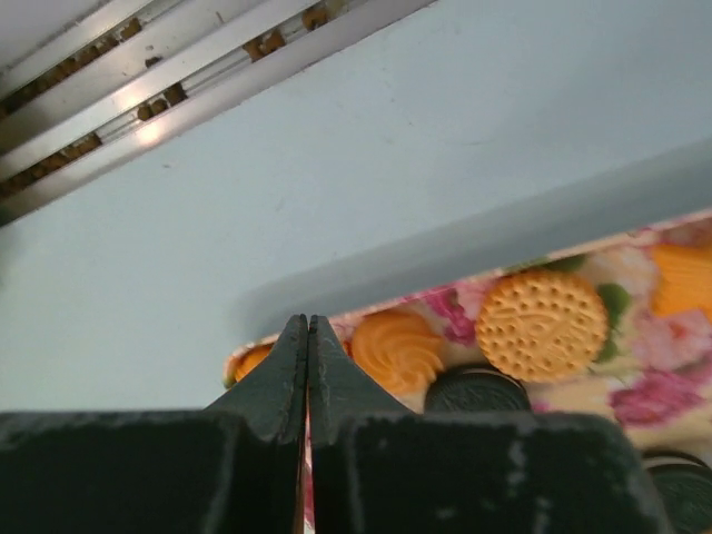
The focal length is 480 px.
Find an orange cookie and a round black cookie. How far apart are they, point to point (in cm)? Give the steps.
Orange cookie: pixel (542, 325), depth ≈ 18.7 cm
Round black cookie: pixel (470, 388), depth ≈ 20.2 cm
Difference across the image ≈ 3.7 cm
Depth difference = 20.2 − 18.7 = 1.5 cm
Straight-line distance = √(difference across the image² + depth difference²) = √(3.7² + 1.5²) = 4.0 cm
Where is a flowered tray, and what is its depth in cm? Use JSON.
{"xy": [683, 383], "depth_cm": 19.6}
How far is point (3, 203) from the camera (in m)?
0.253
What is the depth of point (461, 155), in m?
0.180
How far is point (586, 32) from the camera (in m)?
0.155
